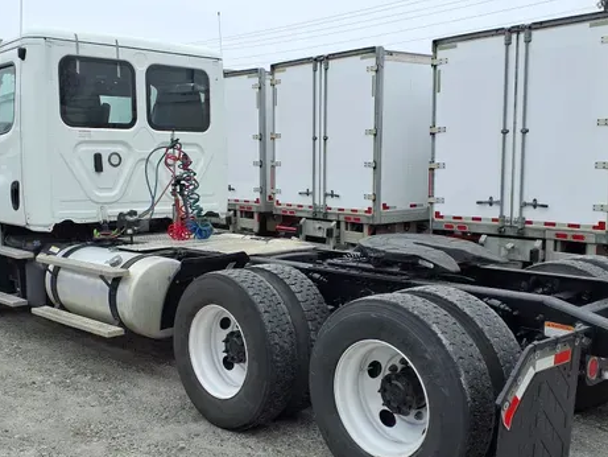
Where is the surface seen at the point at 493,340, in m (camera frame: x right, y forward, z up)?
(0.95, 3.90, -0.56)

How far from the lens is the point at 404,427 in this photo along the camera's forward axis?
13.9 ft

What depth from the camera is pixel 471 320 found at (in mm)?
3967

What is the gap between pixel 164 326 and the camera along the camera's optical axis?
20.8 ft

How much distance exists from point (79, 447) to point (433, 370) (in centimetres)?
244

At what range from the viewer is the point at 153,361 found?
7043mm

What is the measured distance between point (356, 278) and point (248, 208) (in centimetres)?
939

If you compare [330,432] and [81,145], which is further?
[81,145]

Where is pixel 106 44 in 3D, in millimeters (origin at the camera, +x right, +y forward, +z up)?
(-1869, 7484, 1735)

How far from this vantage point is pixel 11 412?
18.3 ft

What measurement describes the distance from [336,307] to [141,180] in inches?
129

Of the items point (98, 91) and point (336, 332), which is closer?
point (336, 332)

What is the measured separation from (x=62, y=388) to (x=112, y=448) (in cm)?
147

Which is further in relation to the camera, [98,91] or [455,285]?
[98,91]

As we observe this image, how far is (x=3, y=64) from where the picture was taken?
7.60 meters

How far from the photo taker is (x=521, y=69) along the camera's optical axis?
10050 mm

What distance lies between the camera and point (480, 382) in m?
3.73

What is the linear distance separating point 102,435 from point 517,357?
2790 mm

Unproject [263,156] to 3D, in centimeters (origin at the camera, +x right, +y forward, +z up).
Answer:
(-73, 1414, 128)

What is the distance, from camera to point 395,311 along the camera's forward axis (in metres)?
4.04

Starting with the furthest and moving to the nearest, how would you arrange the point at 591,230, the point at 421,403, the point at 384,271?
1. the point at 591,230
2. the point at 384,271
3. the point at 421,403

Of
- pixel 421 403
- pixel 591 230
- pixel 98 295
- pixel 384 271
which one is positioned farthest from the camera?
pixel 591 230

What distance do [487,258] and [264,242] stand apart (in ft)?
8.12
